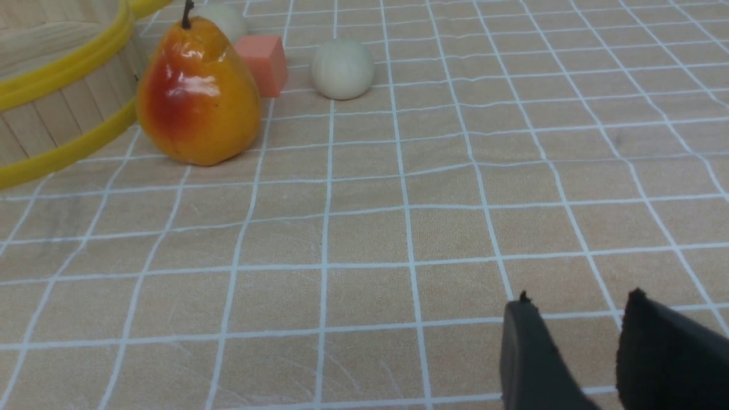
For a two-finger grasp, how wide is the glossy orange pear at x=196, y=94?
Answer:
78 millimeters
